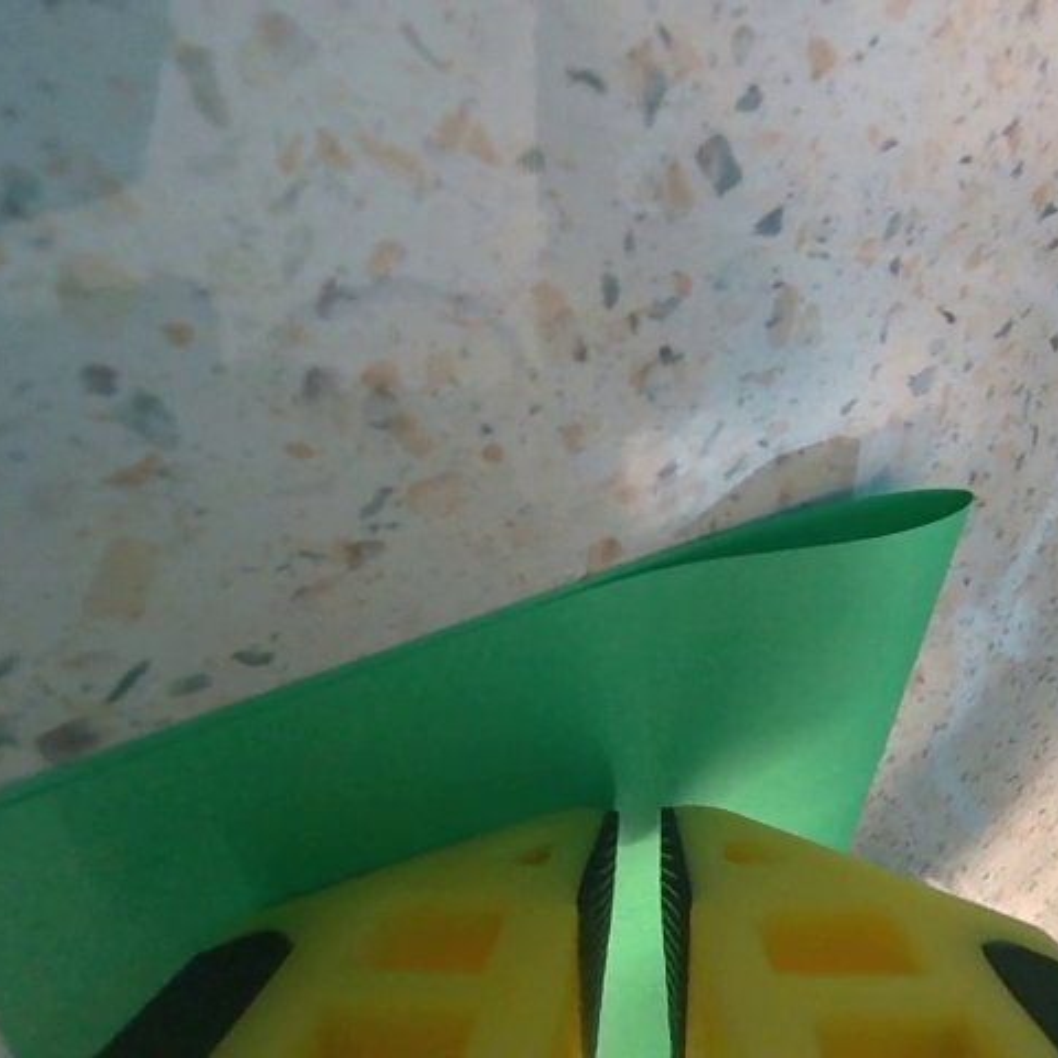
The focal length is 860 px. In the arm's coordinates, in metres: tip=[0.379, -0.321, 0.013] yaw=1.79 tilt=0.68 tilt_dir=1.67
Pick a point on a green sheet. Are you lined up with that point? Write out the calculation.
Green sheet: pixel (732, 671)
Spot straight below the gripper: (631, 841)
Gap right in the image ≈ 0.012 m
Gap up in the image ≈ 0.019 m
Image right, in the arm's axes = (cos(yaw), sin(yaw)) = (cos(1.79), sin(1.79)) = (-0.217, 0.976)
Image up, in the arm's axes = (-sin(yaw), cos(yaw)) = (-0.976, -0.217)
Move = gap right × image right + gap up × image up = 0.012 × (-0.217, 0.976) + 0.019 × (-0.976, -0.217) = (-0.021, 0.008) m
Goal = tip + move = (0.379, -0.321) + (-0.021, 0.008) = (0.358, -0.313) m
Distance to move = √((-0.021)² + 0.008²) = 0.022 m
Lined up (within 0.02 m)? 0.022 ≥ 0.02, so no
